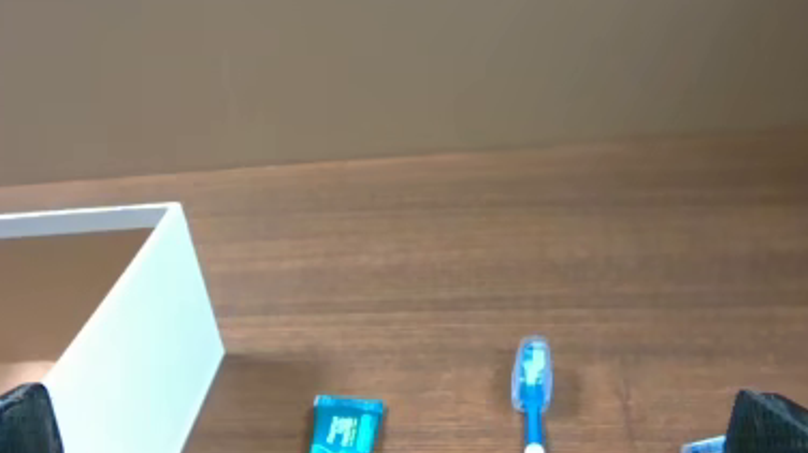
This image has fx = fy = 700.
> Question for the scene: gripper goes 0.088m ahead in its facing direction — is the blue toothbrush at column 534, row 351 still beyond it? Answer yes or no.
Yes
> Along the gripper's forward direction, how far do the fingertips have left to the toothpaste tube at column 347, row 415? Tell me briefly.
Approx. 0.185m.
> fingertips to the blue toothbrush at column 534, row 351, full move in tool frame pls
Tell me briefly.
Go 0.060m right, 0.156m down and 0.205m forward.
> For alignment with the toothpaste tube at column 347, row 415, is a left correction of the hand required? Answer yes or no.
Yes
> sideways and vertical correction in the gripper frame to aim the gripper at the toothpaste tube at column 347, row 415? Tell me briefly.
It's 0.032m left and 0.179m down.
